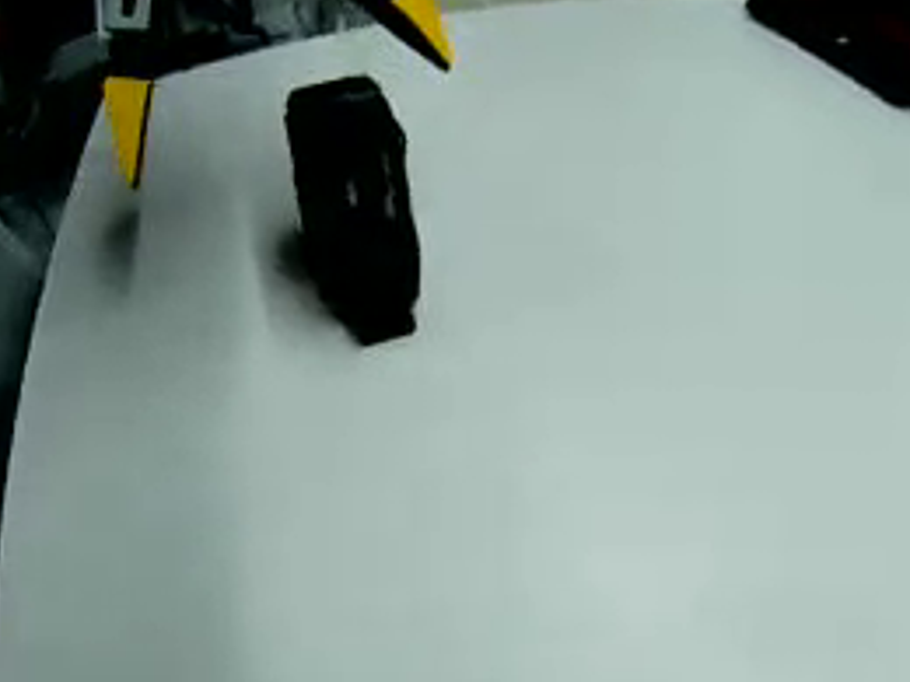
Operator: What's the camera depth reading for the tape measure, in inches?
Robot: Estimated at 11.5 inches.
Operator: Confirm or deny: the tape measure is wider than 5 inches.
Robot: no
